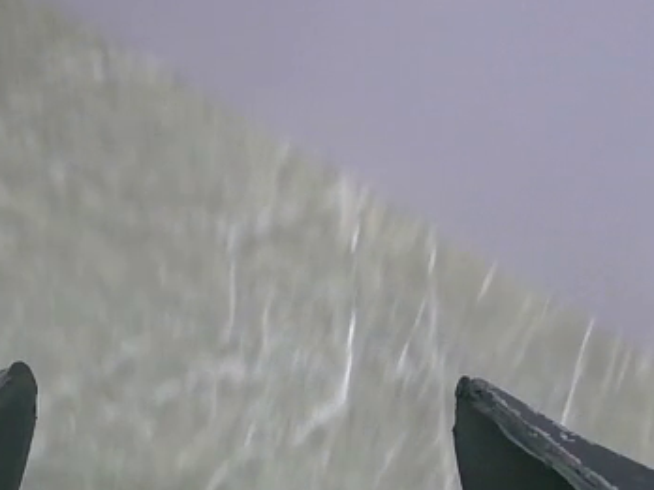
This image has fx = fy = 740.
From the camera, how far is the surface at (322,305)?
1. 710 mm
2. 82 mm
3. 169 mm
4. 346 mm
1.
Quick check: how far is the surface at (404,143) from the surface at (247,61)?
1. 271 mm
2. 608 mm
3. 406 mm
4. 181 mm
4.
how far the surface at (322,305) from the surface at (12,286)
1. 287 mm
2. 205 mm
1.
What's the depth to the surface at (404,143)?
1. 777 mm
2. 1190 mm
1.
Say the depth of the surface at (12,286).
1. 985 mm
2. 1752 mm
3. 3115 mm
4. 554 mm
4.
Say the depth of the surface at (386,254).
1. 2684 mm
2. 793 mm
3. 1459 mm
2.
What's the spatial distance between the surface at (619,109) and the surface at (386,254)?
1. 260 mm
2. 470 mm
1.
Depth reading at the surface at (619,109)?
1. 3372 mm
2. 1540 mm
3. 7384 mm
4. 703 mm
4.
